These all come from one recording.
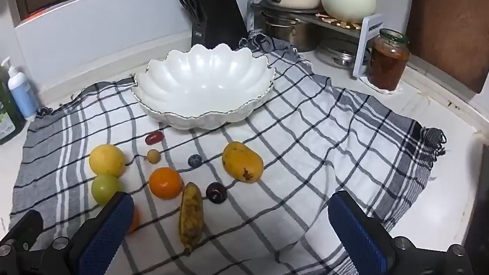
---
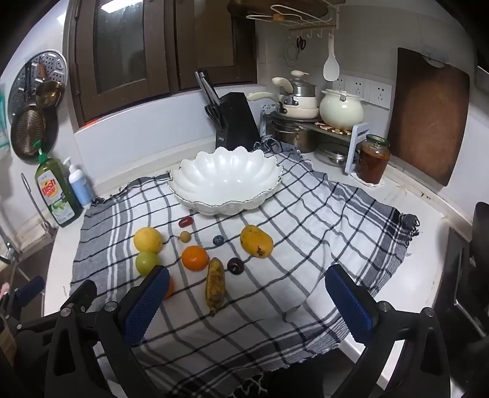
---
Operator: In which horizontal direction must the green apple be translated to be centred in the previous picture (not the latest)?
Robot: right
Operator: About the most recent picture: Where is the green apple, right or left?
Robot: left
